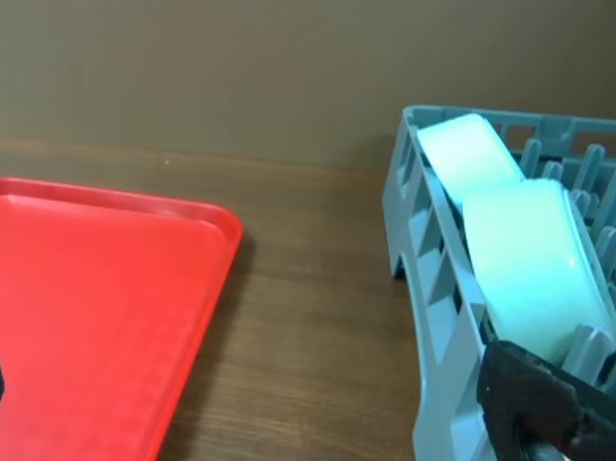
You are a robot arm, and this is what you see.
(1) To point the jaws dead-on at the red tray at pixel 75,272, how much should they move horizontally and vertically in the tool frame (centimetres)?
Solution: left: 13.5 cm, down: 17.6 cm
